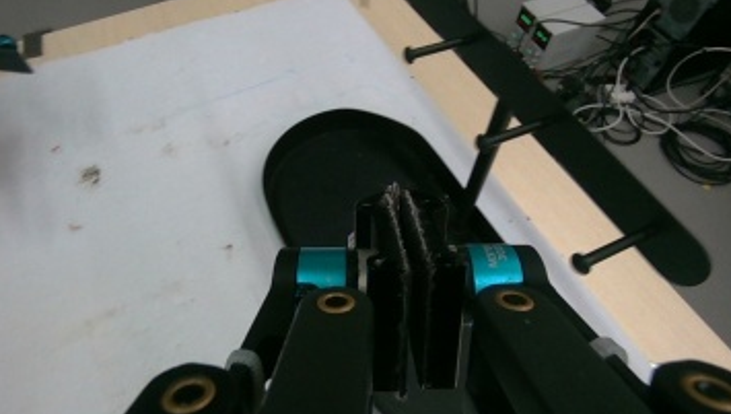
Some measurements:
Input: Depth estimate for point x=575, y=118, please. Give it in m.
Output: 0.207 m
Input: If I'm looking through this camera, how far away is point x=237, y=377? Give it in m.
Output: 0.059 m
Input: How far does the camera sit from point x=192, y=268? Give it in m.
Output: 0.360 m
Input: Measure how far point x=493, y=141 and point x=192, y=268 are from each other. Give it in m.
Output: 0.265 m
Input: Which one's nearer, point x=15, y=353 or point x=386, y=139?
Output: point x=15, y=353
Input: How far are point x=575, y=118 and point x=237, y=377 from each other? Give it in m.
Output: 0.196 m
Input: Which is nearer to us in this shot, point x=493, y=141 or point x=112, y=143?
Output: point x=493, y=141
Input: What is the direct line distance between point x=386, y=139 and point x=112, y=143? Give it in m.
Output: 0.265 m
